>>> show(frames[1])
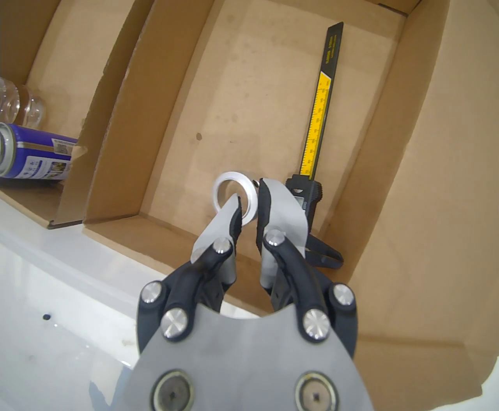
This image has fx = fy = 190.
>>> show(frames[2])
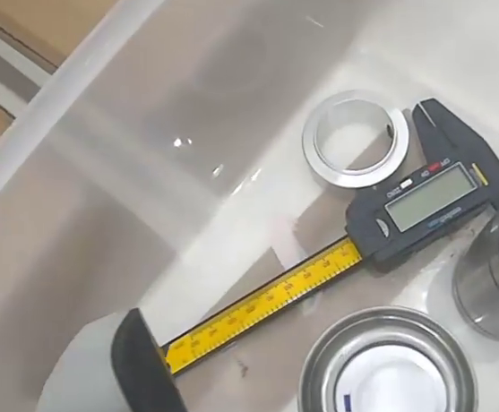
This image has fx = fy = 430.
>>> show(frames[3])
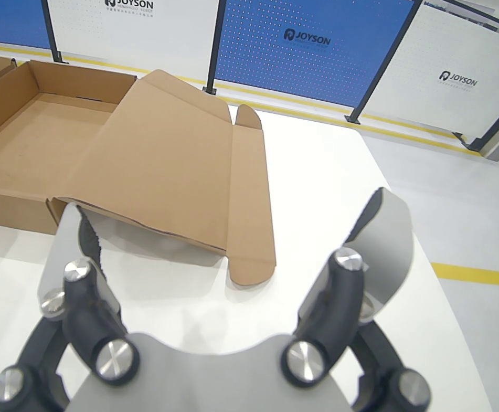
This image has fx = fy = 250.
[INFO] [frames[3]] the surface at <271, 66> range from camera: 86.8 inches
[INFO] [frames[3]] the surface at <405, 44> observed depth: 81.1 inches
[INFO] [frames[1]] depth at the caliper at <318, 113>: 6.9 inches
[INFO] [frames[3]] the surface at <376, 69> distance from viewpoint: 87.7 inches
